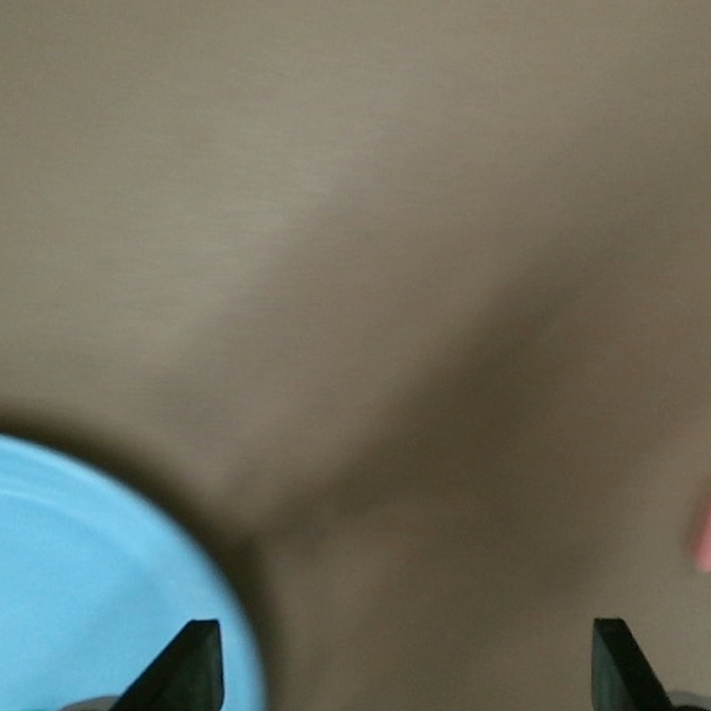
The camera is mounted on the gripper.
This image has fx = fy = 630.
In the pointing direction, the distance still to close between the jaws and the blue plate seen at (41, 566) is 1.8 inches.
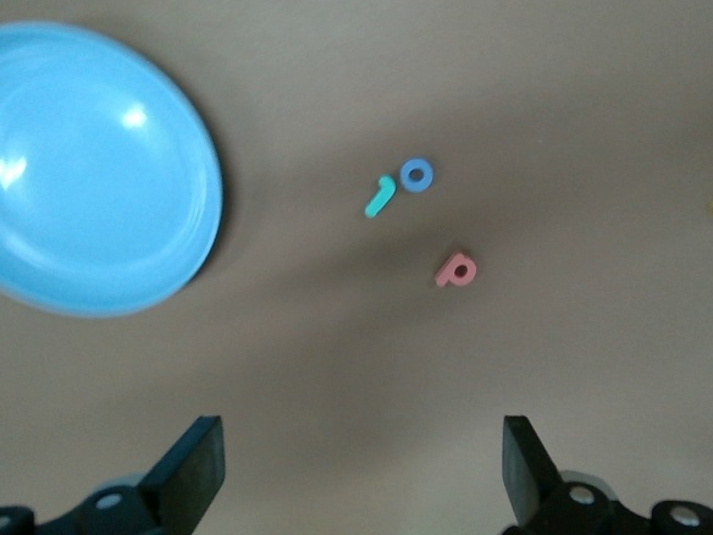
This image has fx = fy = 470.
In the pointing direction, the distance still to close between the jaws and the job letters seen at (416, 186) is 8.0 inches.
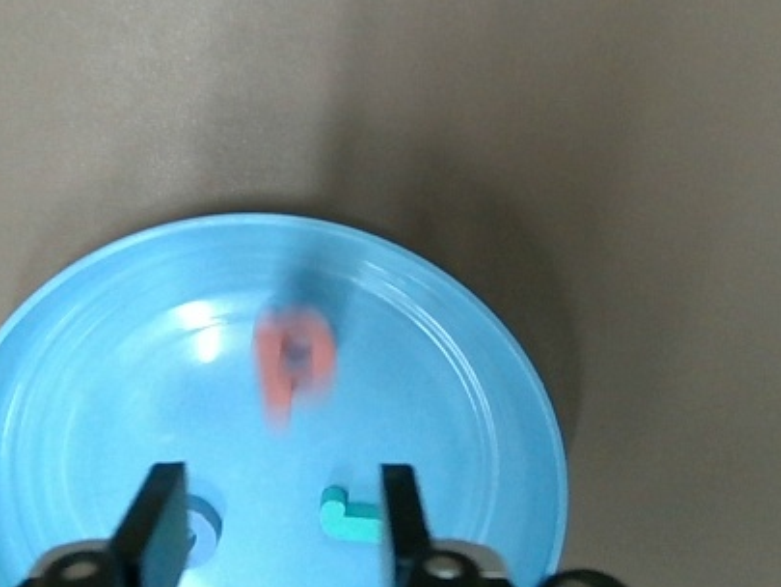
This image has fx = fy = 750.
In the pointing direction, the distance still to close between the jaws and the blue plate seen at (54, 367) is 2.9 inches.
